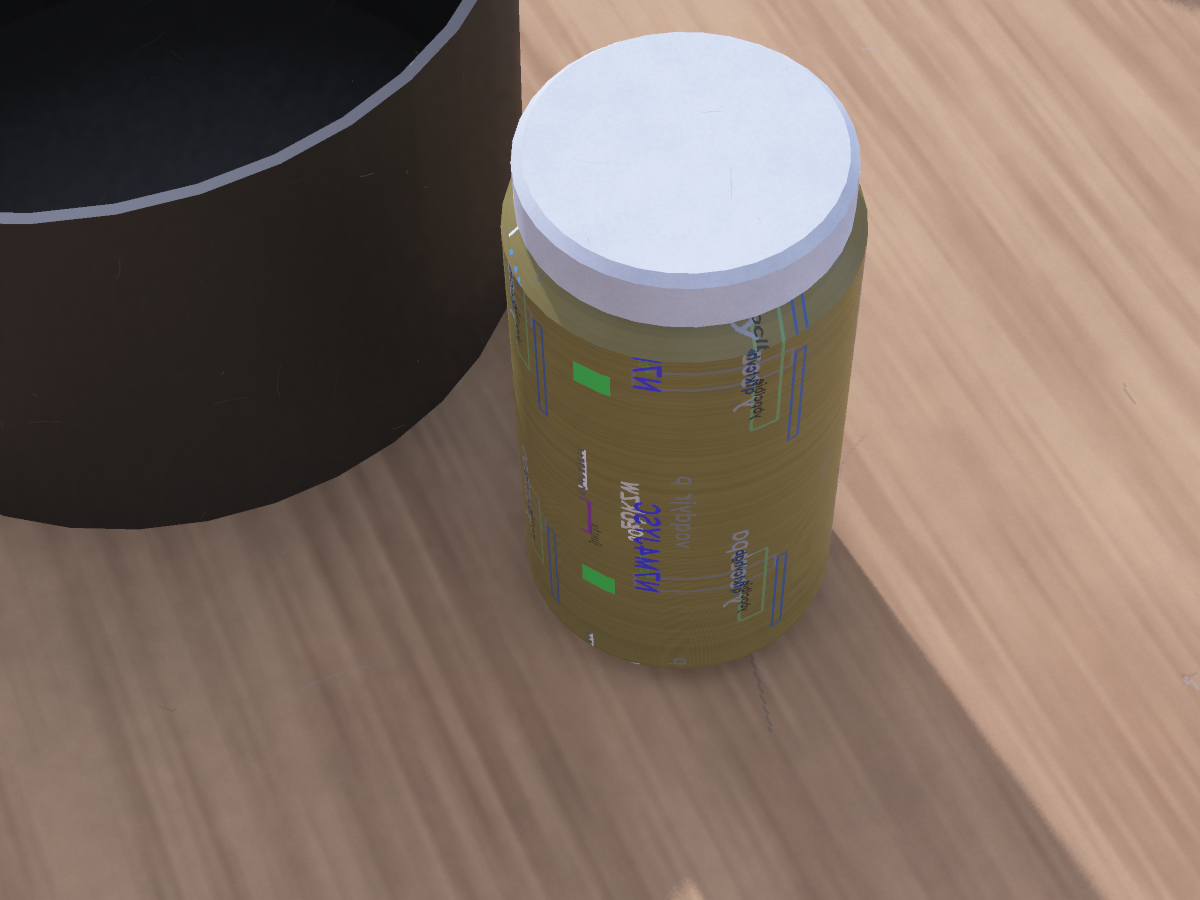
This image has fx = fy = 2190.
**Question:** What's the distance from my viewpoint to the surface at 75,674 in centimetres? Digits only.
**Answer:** 51.1

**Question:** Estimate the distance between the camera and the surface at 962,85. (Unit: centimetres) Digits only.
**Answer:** 61.7

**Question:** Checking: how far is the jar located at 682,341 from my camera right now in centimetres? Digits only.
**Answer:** 40.9

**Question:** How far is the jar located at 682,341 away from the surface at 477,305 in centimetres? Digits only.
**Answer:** 14.7

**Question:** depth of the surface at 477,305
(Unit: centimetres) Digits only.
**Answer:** 54.7

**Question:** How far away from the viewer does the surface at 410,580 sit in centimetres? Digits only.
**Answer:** 52.4

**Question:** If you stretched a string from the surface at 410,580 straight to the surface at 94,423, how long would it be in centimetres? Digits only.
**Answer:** 8.3

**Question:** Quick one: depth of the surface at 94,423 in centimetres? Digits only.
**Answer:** 49.7

